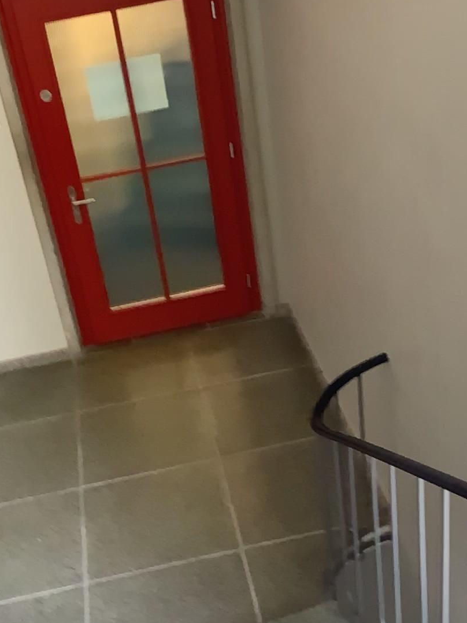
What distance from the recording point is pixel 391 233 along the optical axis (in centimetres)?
332

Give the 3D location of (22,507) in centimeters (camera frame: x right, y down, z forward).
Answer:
(-107, 99, 458)

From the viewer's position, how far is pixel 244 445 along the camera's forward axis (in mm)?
4783

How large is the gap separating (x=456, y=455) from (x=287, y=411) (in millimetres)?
2013

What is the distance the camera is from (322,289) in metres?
4.56

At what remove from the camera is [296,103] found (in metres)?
4.50

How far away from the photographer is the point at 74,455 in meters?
4.93

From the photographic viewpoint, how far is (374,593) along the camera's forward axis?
347 centimetres

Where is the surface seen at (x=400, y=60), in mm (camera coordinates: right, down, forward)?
(505, -761, 2858)

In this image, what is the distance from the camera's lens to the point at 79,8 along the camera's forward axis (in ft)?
16.2

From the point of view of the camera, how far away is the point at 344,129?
3.66 metres

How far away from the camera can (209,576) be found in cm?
405

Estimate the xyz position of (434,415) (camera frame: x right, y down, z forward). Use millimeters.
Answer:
(691, 359, 3170)
